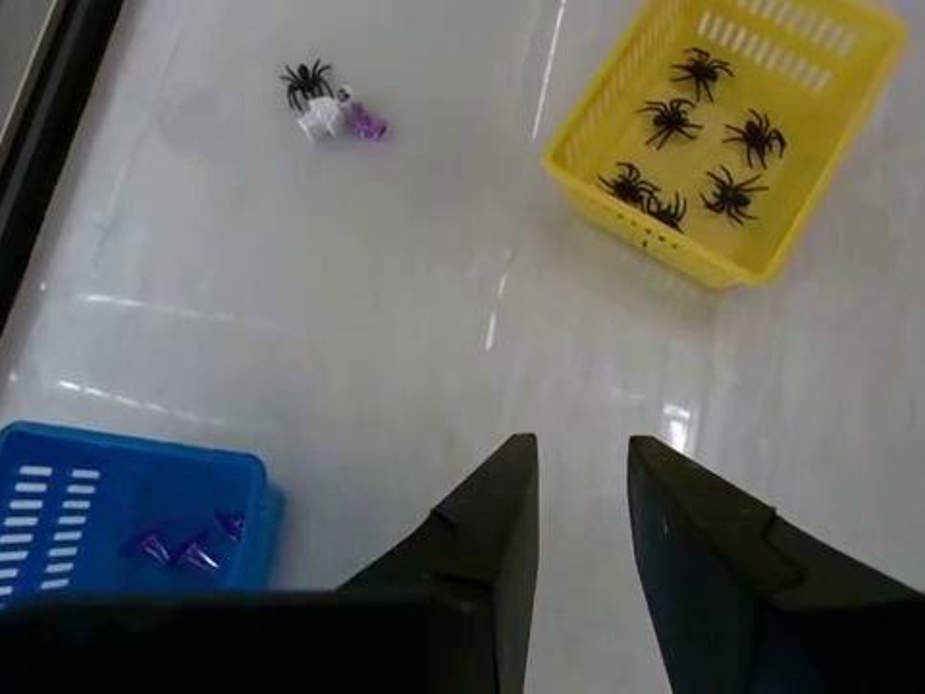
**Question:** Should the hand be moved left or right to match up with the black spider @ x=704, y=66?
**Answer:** right

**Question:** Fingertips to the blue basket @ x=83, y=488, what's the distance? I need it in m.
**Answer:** 0.282 m

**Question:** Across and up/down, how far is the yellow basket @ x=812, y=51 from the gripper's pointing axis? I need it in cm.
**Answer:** right by 13.4 cm / up by 9.2 cm

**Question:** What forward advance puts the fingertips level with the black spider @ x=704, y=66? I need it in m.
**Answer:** 0.276 m

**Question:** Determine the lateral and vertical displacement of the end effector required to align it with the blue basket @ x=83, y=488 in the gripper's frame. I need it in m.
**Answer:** left by 0.216 m / down by 0.101 m

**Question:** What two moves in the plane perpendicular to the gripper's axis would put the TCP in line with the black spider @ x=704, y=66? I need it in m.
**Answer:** right by 0.085 m / up by 0.087 m

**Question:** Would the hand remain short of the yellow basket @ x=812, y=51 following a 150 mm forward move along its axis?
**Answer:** yes

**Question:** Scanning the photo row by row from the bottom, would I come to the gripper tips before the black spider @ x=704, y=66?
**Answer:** yes

